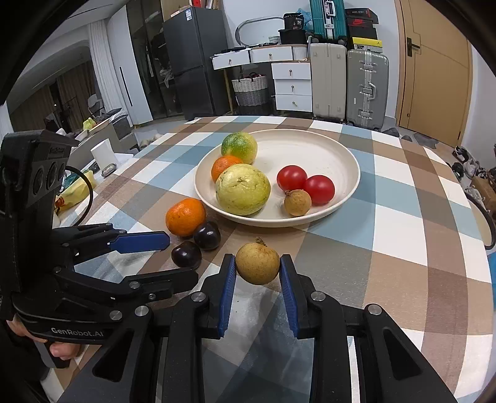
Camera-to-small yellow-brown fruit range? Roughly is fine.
0.11 meters.
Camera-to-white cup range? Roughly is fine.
0.54 meters.
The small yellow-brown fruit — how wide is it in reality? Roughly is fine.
0.03 meters.
